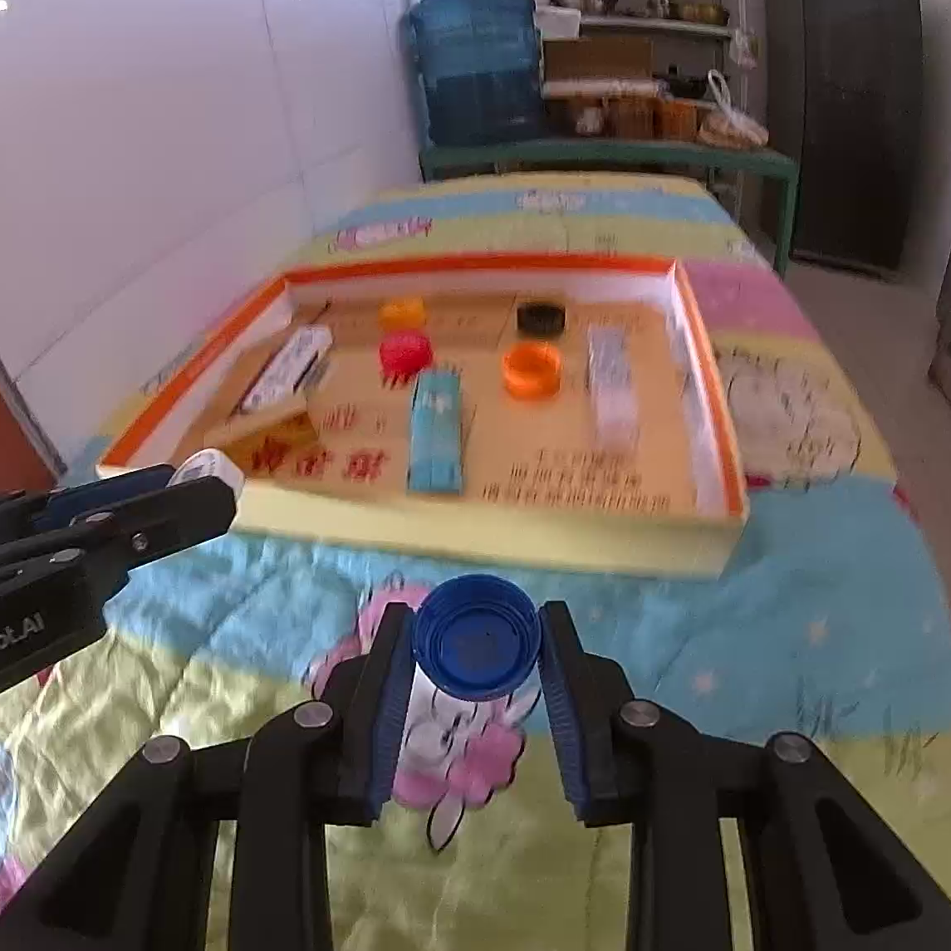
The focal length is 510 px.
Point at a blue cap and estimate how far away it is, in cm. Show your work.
Position in the image: (477, 625)
Endpoints: (476, 574), (476, 700)
Apparent size = 700 - 574 = 126 px
Real size ≈ 3.0 cm
Distance from the camera = focal length * real size / apparent size = 510 * 3.0 / 126 = 12.1 cm
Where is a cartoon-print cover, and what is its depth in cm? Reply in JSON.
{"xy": [823, 629], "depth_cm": 15.0}
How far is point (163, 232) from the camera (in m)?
0.34
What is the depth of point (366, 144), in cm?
67.6
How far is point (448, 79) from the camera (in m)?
0.82
